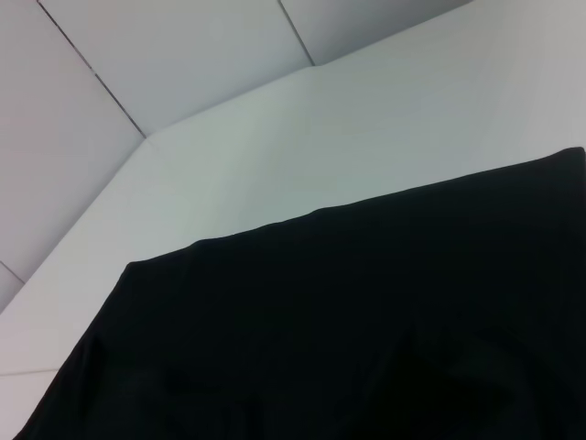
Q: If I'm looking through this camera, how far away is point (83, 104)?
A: about 103.0 centimeters
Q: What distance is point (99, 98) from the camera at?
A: about 105.9 centimeters
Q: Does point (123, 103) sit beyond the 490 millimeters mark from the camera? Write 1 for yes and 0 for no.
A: 1
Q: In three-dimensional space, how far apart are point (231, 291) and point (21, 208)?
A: about 54.2 centimeters
